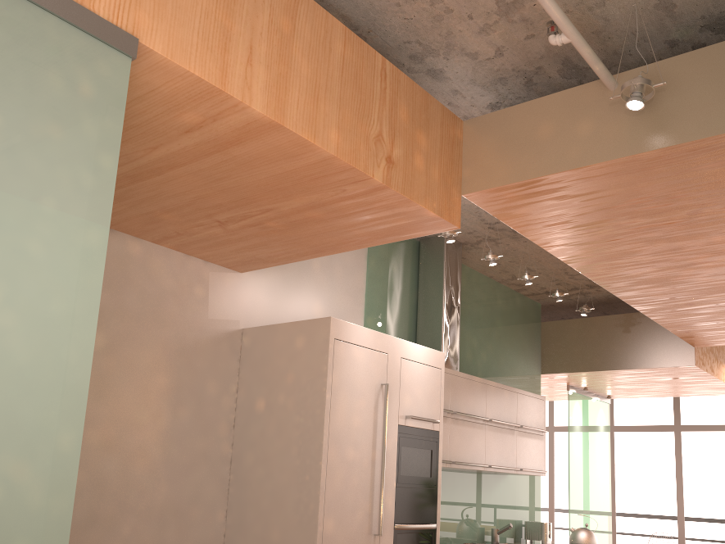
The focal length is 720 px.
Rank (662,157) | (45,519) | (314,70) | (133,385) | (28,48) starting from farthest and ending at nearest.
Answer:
(133,385), (662,157), (314,70), (28,48), (45,519)

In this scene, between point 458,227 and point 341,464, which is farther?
point 341,464

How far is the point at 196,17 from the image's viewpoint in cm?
240

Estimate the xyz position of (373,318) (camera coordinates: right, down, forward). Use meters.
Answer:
(0.08, 0.35, 5.48)

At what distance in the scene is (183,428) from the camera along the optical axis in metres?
4.00

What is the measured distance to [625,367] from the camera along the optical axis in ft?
23.4

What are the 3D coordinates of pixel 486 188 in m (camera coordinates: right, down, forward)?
(0.60, -0.40, 3.53)

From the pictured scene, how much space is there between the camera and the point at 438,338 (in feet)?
18.7

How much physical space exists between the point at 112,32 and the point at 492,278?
5.38 meters

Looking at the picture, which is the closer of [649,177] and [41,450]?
[41,450]

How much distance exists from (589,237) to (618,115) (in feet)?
3.34

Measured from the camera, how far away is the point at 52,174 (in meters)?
1.92

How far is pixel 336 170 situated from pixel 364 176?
0.12 m

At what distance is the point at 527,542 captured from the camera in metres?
6.80

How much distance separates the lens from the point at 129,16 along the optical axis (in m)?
2.19

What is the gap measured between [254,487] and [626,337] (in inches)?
180

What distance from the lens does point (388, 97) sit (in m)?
3.22

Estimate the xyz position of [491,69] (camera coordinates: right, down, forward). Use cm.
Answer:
(64, -99, 364)

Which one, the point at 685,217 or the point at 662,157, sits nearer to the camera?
the point at 662,157

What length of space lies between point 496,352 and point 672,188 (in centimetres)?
374

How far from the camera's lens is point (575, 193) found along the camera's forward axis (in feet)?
11.5

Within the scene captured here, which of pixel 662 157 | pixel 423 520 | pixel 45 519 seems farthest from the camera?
pixel 423 520

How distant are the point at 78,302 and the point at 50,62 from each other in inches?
25.1
